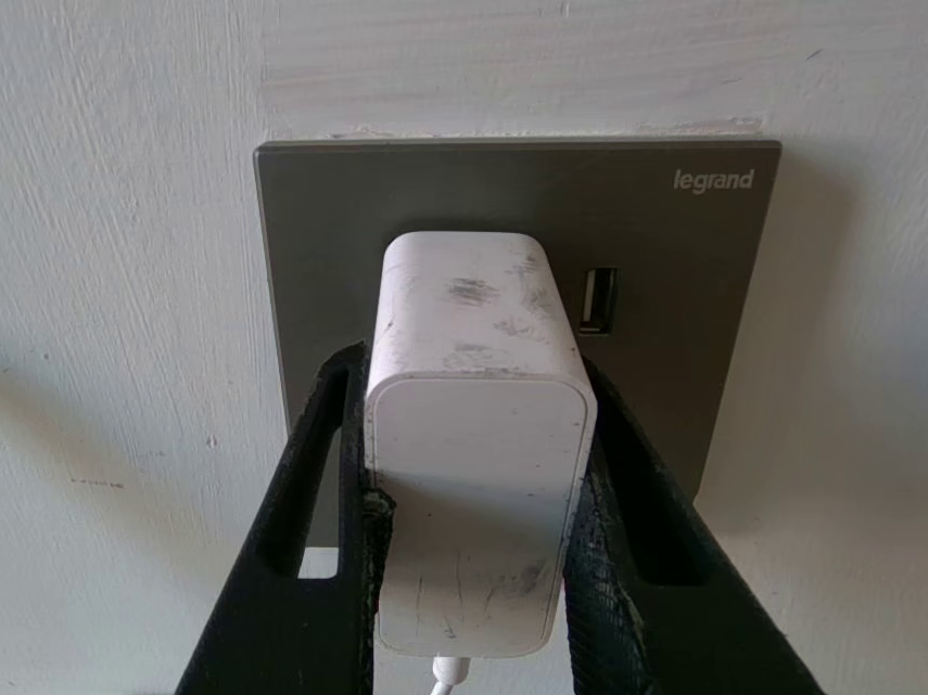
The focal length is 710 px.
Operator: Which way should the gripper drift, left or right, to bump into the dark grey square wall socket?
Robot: Right
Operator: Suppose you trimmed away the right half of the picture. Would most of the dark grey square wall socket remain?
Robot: No
